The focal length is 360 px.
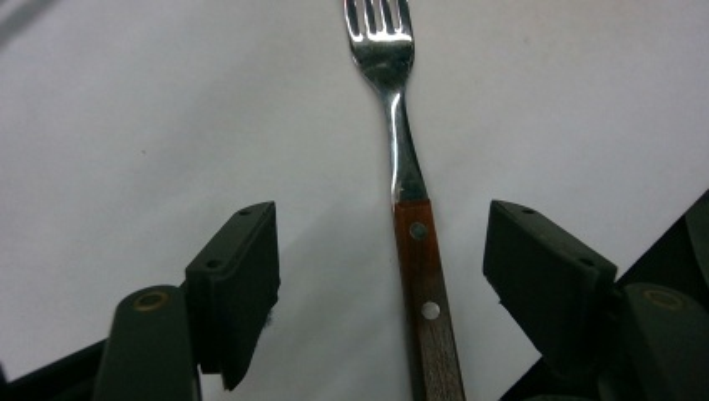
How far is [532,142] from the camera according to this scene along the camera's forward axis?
136 millimetres

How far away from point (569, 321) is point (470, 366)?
0.233ft

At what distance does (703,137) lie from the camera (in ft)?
0.455

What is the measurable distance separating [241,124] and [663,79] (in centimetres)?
16.2

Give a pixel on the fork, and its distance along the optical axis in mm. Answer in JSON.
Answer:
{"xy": [410, 208], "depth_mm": 129}

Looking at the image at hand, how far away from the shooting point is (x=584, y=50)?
0.458 feet

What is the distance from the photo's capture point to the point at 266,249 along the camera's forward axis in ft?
0.287

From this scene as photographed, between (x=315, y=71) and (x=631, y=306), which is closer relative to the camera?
(x=631, y=306)

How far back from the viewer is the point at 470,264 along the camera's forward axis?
0.433 ft

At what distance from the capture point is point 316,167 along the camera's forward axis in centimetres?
13.3

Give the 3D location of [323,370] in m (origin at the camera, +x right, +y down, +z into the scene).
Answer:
(-0.011, 0.060, 0.127)

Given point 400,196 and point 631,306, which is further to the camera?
point 400,196

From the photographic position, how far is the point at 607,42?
0.459 feet

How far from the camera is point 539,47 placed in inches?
5.47

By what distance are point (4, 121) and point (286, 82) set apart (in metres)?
0.102

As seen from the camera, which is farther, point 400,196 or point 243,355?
point 400,196

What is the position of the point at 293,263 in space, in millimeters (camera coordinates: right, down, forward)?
(-22, 22, 130)

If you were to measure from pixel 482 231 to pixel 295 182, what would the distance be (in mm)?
71
